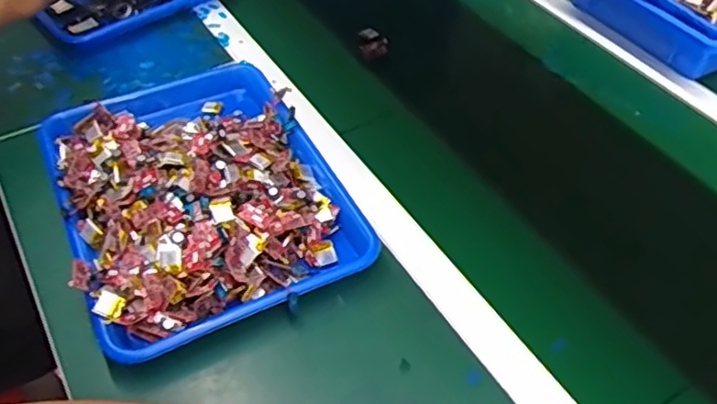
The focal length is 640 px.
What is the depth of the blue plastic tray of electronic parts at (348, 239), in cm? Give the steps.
Opposite edges: (91, 325), (375, 230)
True span ≈ 29.6 cm
Span in the image = √((375 − 91)² + (325 − 230)²) = 299 px
Depth = focal length × true span / span in the image = 640 × 29.6 / 299 = 63.4 cm
